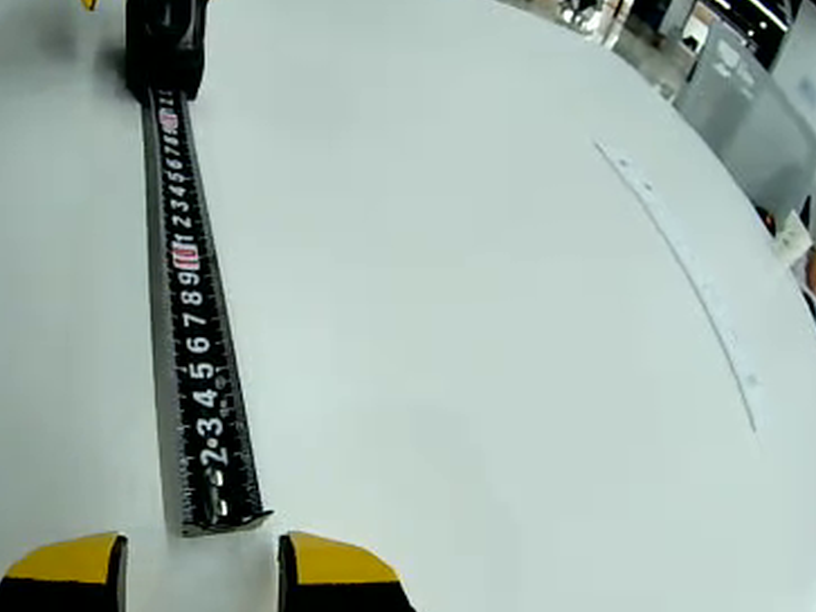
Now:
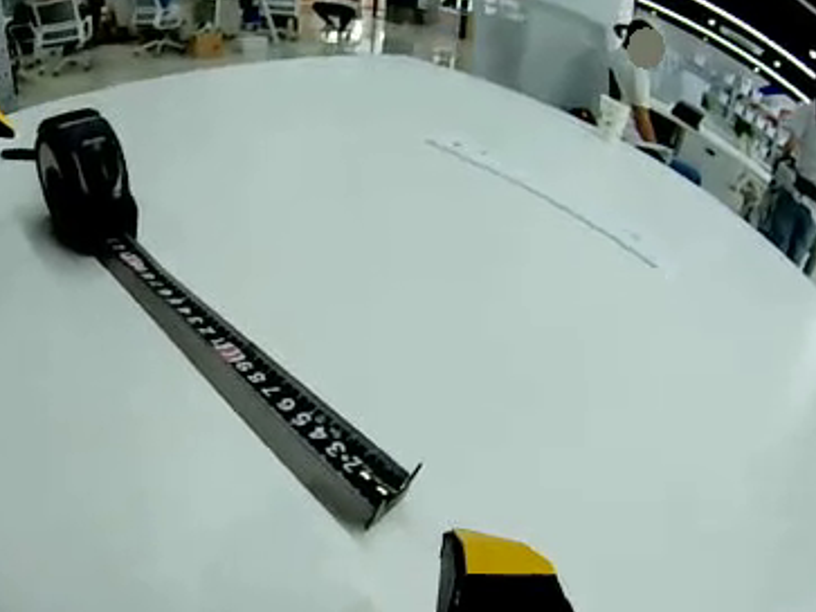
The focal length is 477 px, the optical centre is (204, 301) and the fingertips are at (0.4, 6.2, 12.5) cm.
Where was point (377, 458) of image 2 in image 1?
[243, 467]
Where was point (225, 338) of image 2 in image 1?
[195, 238]
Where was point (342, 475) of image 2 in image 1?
[188, 466]
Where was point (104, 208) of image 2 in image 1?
[166, 56]
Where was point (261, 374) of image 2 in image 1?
[199, 296]
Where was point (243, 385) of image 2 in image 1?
[168, 302]
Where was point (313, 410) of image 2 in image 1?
[221, 367]
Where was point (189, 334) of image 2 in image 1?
[161, 218]
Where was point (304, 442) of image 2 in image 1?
[178, 403]
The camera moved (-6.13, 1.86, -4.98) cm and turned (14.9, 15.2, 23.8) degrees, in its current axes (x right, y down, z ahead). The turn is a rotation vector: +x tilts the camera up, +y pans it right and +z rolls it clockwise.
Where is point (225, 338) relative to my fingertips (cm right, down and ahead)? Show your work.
Match in image 1: (195, 238)
Lens distortion: small
Without the rotation = (195, 238) rotated by (-14.9, -15.2, -23.8) degrees = (68, 396)
Disparity in x = 68 - 225 = -157 px
Pixels from centre = 68 - 204 = -136 px
Depth = (focal length · move right - pixels from centre · move ahead) / disparity = (477 · (-6.13) - (-136) · (-4.98)) / (-157) = (-2924.01 - 677.28) / (-157) = -3601.29 / (-157) = 22.9 cm
Right of the camera = (x - centre x) · depth / focal length = (225 - 204) · 22.9 / 477 = 1.0 cm
Down from the camera = (y - centre y) · depth / focal length = (338 - 301) · 22.9 / 477 = 1.8 cm
From the fingertips = (right, down, depth) - fingertips = (1.0, 1.8, 22.9) - (0.4, 6.2, 12.5) = (0.6, -4.4, 10.4) cm
Between the fingers? no
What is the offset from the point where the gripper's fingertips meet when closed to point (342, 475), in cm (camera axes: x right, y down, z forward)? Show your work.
Match in image 1: (188, 466)
Lens distortion: significant, but it mostly cancels in the depth
Without the rotation = (188, 466) rotated by (-14.9, -15.2, -23.8) degrees = (159, 645)
Disparity in x = 159 - 342 = -183 px
Pixels from centre = 159 - 204 = -45 px
Depth = (focal length · move right - pixels from centre · move ahead) / disparity = (477 · (-6.13) - (-45) · (-4.98)) / (-183) = (-2924.01 - 224.1) / (-183) = -3148.11 / (-183) = 17.2 cm
Right of the camera ≈ 5.4 cm
Down from the camera ≈ 6.8 cm
From the fingertips = (right, down, depth) - fingertips = (5.4, 6.8, 17.2) - (0.4, 6.2, 12.5) = (5.0, 0.6, 4.7) cm
Between the fingers? no
